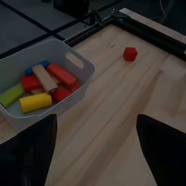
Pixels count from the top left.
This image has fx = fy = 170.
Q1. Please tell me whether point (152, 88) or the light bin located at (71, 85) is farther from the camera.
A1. point (152, 88)

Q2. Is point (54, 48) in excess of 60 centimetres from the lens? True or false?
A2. false

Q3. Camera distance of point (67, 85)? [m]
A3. 0.372 metres

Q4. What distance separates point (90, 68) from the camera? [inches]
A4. 14.0 inches

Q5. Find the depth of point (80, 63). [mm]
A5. 371 millimetres

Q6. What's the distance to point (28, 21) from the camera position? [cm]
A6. 213.1 centimetres

